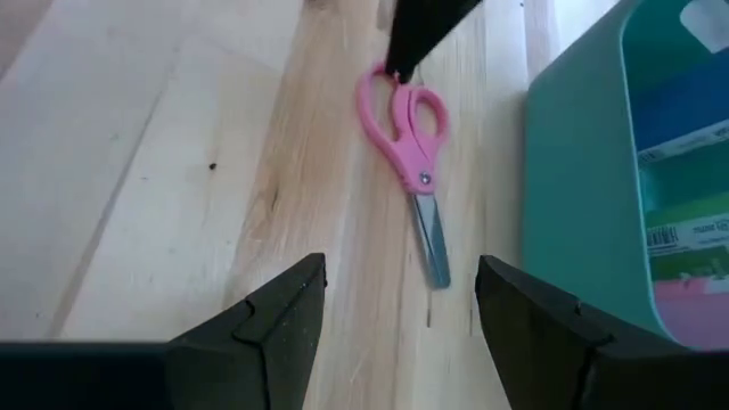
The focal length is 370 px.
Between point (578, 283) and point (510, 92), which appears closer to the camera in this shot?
point (578, 283)

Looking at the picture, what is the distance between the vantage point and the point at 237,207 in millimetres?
148

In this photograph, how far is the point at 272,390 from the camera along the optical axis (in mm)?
64

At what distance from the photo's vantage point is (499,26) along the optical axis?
0.285 meters

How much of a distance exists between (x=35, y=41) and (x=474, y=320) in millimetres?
218

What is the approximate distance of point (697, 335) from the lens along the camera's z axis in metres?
0.162

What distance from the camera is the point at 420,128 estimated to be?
0.211m

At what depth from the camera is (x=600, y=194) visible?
168 mm

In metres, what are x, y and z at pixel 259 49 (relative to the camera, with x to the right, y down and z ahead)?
(-0.050, -0.075, 0.175)

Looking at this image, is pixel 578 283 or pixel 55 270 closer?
pixel 55 270

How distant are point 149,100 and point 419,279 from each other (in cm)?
14.0

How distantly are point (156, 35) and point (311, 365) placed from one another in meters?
0.147

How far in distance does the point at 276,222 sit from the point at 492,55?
20.9cm

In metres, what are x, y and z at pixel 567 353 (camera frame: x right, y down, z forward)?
(0.035, 0.026, 0.063)

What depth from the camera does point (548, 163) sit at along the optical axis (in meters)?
0.212

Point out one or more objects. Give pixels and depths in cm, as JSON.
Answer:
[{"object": "teal basket", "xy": [575, 170], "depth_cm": 18.9}, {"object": "wooden tabletop", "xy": [170, 170], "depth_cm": 14.0}]

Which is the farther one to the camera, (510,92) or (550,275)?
(510,92)

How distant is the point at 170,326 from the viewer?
0.125 meters
